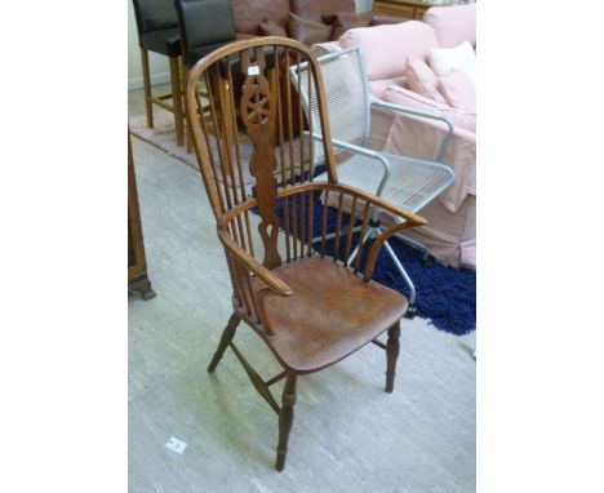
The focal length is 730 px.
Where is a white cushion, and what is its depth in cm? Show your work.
Position in the image: (454, 60)
Edges: (429, 57), (475, 62)
Size in pixels = √((475 − 429)² + (62 − 57)²) = 46 px
Physical size ≈ 20.7 cm
Depth = focal length × physical size ÷ size in pixels = 730 × 20.7 ÷ 46 = 328.5 cm
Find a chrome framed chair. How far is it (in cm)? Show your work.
Position in the image: (364, 160)
Edges: (320, 57), (413, 315)
Size in pixels = √((413 − 320)² + (315 − 57)²) = 274 px
Physical size ≈ 100.3 cm
Depth = focal length × physical size ÷ size in pixels = 730 × 100.3 ÷ 274 = 267.2 cm
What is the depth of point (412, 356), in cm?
248.3
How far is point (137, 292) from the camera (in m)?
2.639
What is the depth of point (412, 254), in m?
2.947
